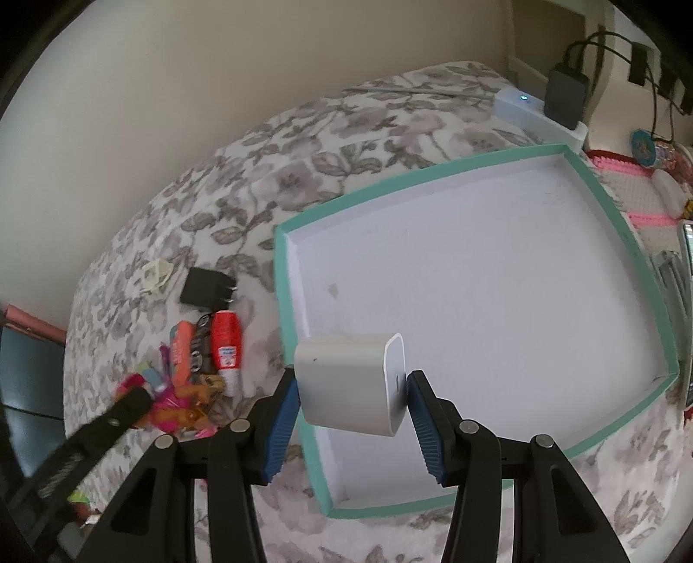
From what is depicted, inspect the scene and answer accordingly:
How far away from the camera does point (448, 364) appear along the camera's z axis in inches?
6.61

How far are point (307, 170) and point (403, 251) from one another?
149mm

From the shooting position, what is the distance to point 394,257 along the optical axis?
20.3 centimetres

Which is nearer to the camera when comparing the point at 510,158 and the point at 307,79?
the point at 510,158

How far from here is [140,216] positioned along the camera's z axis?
42.2 cm

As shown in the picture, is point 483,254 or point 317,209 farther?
point 317,209

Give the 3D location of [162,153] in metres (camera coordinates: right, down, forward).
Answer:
(-0.375, -0.301, 0.365)

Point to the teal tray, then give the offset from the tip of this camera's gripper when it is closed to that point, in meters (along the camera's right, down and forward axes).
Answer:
[299,303], offset (-0.043, -0.038, 0.085)

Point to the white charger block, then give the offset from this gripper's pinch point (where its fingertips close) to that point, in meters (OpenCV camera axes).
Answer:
(347,383), offset (-0.003, -0.007, -0.032)

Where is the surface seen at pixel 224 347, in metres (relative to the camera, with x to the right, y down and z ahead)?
(-0.110, 0.037, 0.211)

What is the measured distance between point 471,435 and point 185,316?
0.999 feet

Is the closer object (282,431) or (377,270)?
(282,431)

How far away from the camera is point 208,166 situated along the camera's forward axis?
36.6cm

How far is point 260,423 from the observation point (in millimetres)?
78

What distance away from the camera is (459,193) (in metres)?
0.20

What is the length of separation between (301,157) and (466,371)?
289 millimetres

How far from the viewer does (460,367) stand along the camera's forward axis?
165 mm

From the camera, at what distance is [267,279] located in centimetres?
24.1
